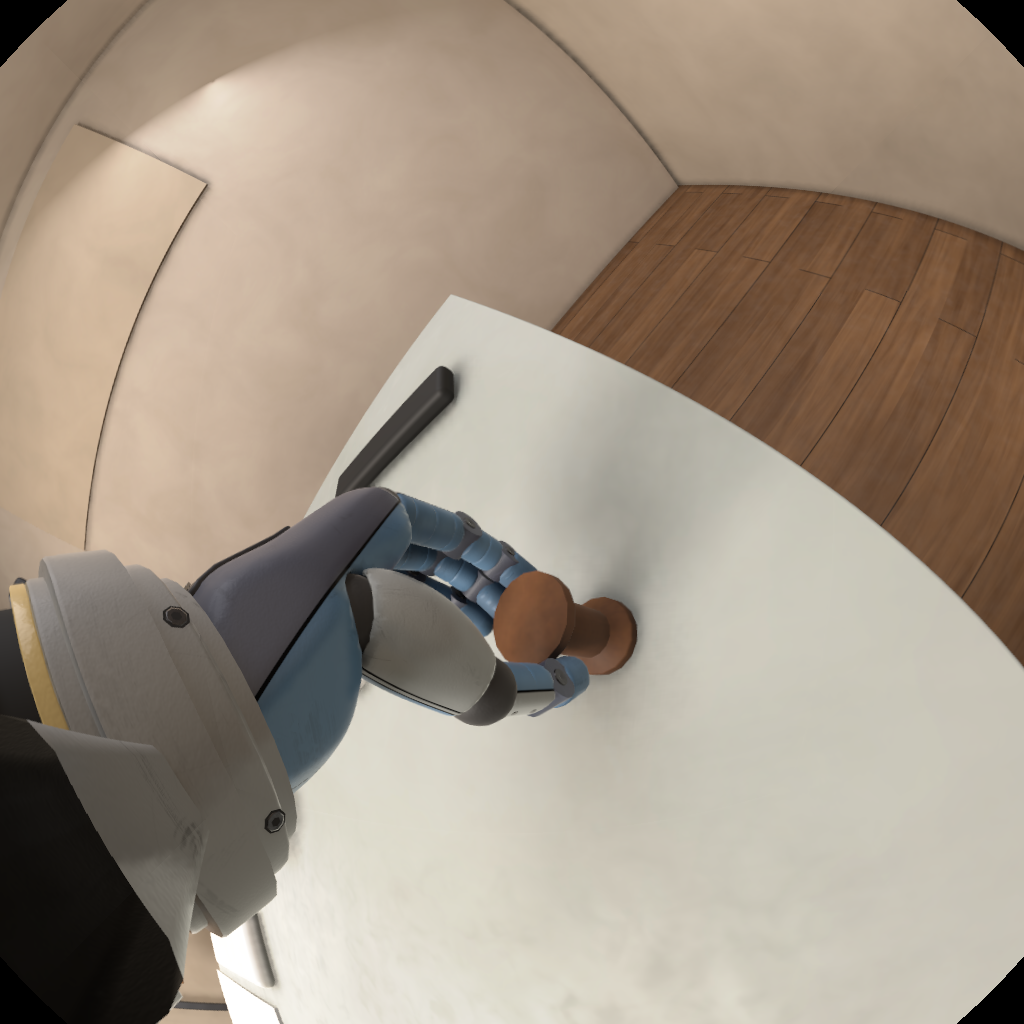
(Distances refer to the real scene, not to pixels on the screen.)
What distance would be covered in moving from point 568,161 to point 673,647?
1892 mm

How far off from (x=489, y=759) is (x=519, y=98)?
1.959 meters

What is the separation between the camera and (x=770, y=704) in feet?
0.376

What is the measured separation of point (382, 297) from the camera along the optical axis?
4.488 feet

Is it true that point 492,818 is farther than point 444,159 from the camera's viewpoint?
No

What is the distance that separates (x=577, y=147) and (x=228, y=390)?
1758 mm

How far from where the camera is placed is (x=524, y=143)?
3.814ft

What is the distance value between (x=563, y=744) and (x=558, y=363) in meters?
0.244

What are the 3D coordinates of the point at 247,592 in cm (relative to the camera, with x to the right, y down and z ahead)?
(-4.4, 1.3, 5.7)

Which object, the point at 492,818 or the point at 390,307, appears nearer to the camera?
the point at 492,818

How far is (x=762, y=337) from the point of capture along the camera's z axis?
0.939m

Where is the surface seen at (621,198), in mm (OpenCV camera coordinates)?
(497, -1422, 1427)

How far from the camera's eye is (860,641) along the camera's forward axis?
0.099 m

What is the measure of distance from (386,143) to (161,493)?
172.4cm

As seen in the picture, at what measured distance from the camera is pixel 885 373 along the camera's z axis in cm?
64.6

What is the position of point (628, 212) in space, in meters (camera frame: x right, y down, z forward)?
(0.537, -1.381, 1.479)

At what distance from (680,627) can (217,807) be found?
0.530 feet

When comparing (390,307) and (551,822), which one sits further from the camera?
(390,307)

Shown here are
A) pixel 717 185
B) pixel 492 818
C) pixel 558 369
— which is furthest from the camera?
pixel 717 185

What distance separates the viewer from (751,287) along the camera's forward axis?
101.0 cm

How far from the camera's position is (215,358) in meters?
1.210

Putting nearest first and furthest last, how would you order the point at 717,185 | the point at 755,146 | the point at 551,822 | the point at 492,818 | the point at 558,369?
1. the point at 551,822
2. the point at 492,818
3. the point at 558,369
4. the point at 755,146
5. the point at 717,185

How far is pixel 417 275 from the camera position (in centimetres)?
136.9
